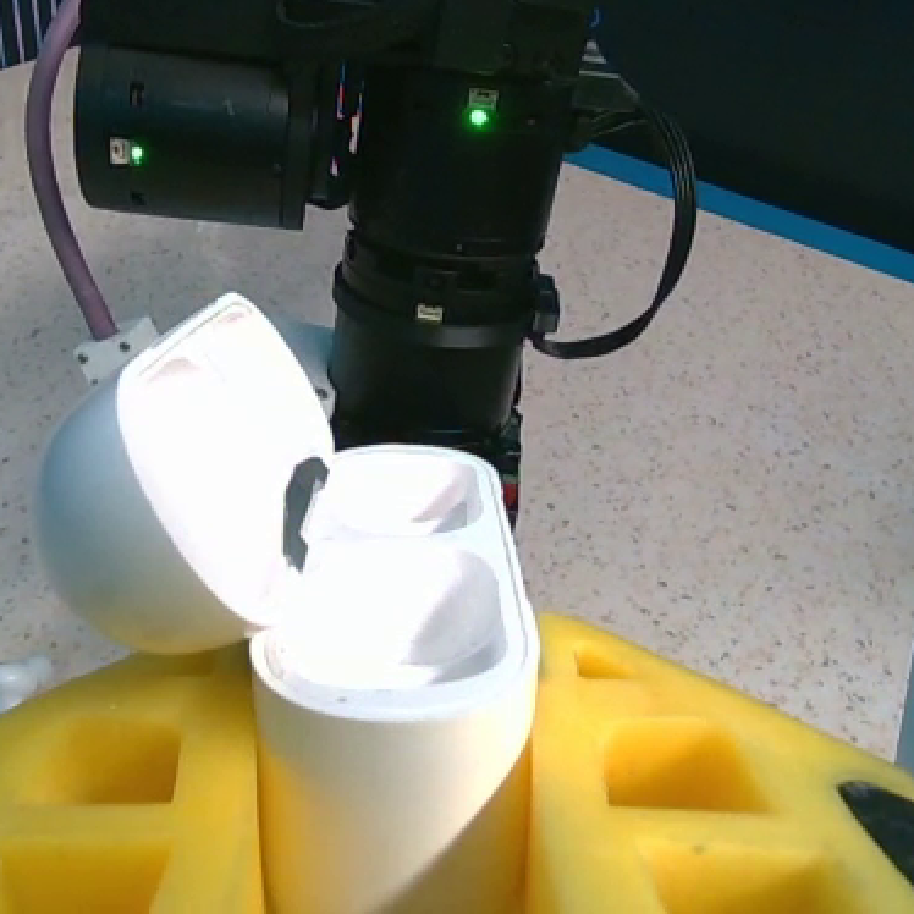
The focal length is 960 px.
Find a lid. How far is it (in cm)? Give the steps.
Pixel: (179, 472)
Endpoints: (105, 383), (280, 597)
Size in the image = sqrt((280 - 105)**2 + (597 - 383)**2) = 276 px
True size ~ 2.0 cm
Distance = focal length * true size / size in the image = 960 * 2.0 / 276 = 7.0 cm
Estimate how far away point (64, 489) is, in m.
0.063
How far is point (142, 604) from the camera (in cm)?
6.3
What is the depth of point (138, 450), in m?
0.062
